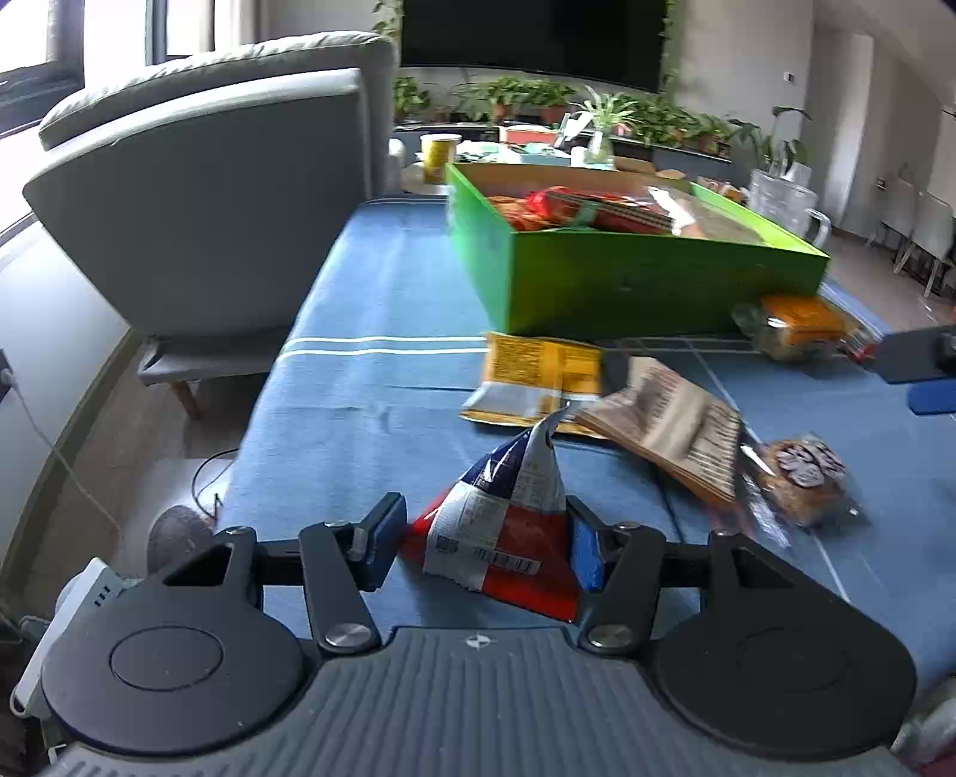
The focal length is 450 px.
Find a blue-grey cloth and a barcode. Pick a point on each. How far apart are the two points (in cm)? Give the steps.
Blue-grey cloth: at (350, 422), depth ≈ 20.2 cm
Barcode: at (509, 562), depth ≈ 12.8 cm
Difference in the image plane ≈ 7.8 cm
Depth difference = 20.2 − 12.8 = 7.4 cm
Distance = √(difference in the image plane² + depth difference²) = √(7.8² + 7.4²) = 10.8 cm
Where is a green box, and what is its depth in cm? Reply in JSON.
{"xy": [582, 284], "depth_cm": 24.8}
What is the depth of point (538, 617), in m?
0.131
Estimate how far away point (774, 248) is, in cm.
25.0
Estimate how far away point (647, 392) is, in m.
0.196
